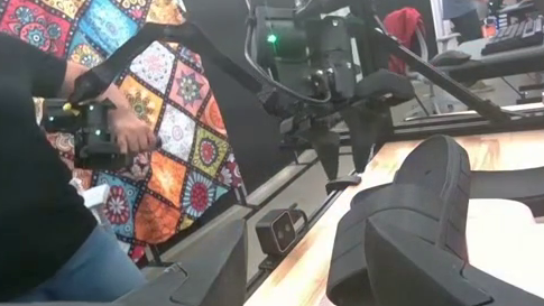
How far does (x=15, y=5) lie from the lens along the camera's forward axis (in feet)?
5.814

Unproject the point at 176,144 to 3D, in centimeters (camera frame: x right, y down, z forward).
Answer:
(-65.4, -6.0, 250.4)

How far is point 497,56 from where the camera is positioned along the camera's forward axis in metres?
1.032

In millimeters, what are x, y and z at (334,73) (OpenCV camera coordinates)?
(78, -98, 454)

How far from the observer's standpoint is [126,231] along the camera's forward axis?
2.139 m

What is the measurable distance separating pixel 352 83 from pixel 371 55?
1.152 ft

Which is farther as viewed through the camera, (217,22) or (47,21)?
(217,22)

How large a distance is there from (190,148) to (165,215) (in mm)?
512

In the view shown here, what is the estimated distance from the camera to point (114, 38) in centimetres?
217.0

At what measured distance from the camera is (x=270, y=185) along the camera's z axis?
10.802ft

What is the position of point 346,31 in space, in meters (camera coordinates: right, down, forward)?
(0.097, -0.159, 0.484)

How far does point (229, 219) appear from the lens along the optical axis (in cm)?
281.7

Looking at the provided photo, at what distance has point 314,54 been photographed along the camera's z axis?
476 millimetres

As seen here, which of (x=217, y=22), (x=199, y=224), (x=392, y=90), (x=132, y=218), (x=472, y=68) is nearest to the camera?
(x=392, y=90)

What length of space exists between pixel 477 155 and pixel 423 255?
0.621 m

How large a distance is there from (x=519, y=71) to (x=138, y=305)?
1.190 m

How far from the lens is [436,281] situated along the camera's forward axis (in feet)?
0.220

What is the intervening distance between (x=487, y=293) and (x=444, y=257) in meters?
0.016

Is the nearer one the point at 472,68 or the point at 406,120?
the point at 406,120

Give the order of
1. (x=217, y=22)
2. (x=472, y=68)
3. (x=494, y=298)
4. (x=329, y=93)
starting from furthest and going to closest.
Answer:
(x=217, y=22), (x=472, y=68), (x=329, y=93), (x=494, y=298)

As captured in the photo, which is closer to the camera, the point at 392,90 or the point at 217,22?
the point at 392,90

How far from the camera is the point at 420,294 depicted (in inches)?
2.88

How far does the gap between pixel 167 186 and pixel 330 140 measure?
2070 millimetres
